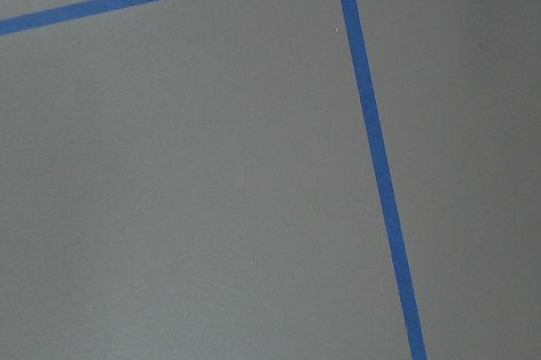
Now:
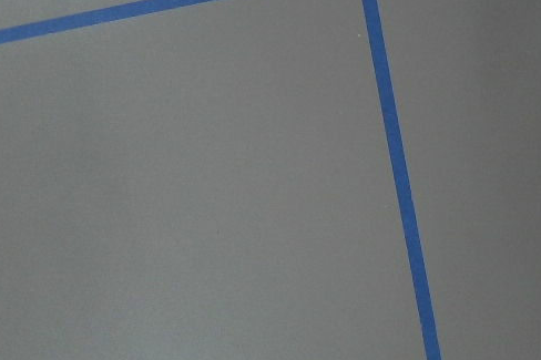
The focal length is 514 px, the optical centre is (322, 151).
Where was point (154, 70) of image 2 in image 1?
[123, 69]
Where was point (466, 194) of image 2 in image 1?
[450, 193]
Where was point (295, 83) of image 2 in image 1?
[271, 81]
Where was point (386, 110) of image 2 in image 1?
[366, 107]
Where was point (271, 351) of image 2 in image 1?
[252, 358]
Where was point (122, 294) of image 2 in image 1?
[97, 302]
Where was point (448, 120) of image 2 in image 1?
[431, 116]
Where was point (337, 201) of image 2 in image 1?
[317, 202]
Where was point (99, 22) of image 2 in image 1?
[64, 20]
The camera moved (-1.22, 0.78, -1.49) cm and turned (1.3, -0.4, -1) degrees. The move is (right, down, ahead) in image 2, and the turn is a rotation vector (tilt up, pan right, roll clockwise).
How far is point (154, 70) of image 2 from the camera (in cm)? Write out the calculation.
In image 1: (123, 69)
Lens distortion: small
Without the rotation = (123, 69) rotated by (-1.3, 0.4, 1) degrees = (129, 78)
Shift in x = 129 − 154 = -25 px
Pixels from centre = 129 − 322 = -193 px
Depth = (focal length × move right − pixels from centre × move ahead) ÷ shift = (514 × (-1.22) − (-193) × (-1.49)) ÷ (-25) = (-627.08 − 287.57) ÷ (-25) = -914.65 ÷ (-25) = 36.6 cm
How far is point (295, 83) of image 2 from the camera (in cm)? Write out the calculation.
In image 1: (271, 81)
Lens distortion: small
Without the rotation = (271, 81) rotated by (-1.3, 0.4, 1) degrees = (276, 92)
Shift in x = 276 − 295 = -19 px
Pixels from centre = 276 − 322 = -46 px
Depth = (focal length × move right − pixels from centre × move ahead) ÷ shift = (514 × (-1.22) − (-46) × (-1.49)) ÷ (-19) = (-627.08 − 68.54) ÷ (-19) = -695.62 ÷ (-19) = 36.6 cm
